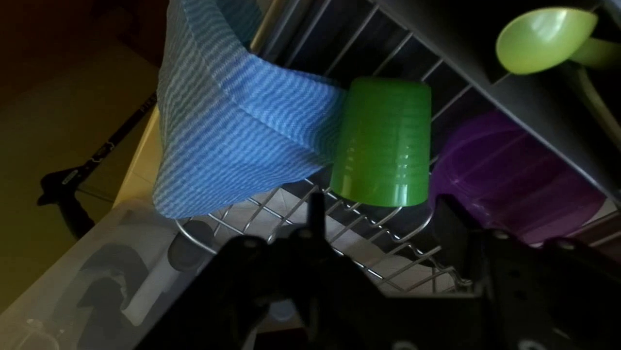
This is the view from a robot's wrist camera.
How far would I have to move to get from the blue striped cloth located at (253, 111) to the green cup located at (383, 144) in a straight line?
About 8.9 centimetres

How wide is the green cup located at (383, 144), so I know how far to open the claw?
About 5.9 centimetres

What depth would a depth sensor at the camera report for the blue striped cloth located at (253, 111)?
About 23.8 centimetres

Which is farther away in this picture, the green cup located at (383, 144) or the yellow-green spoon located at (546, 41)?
The green cup

